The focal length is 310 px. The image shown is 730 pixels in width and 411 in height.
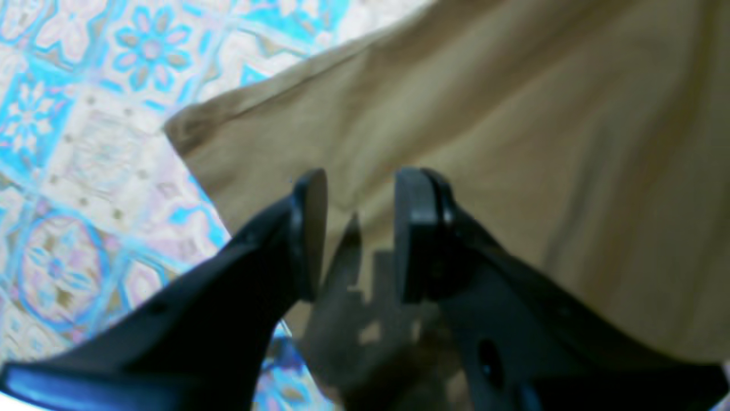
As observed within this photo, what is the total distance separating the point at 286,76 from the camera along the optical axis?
22.3 cm

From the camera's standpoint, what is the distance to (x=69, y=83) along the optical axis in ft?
0.80

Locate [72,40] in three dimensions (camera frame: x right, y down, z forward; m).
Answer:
(-0.244, -0.137, 0.247)

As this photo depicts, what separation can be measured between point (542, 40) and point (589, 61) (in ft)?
0.11

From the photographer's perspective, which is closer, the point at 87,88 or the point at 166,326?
the point at 166,326

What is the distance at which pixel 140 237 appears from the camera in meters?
0.22

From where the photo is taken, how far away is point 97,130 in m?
0.24

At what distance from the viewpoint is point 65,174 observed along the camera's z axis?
235 millimetres

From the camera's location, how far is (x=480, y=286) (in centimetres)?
7.7

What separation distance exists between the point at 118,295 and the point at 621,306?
338 mm

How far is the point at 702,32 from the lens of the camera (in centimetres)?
19.4

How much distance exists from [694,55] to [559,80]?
0.274 feet

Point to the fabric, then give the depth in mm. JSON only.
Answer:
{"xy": [513, 143], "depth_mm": 203}

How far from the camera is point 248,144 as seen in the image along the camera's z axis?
222mm

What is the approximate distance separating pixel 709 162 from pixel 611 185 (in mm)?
65

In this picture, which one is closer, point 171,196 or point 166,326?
point 166,326

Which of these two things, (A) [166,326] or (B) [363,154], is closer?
(A) [166,326]

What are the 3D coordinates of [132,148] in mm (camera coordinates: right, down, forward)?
(-180, -45, 231)
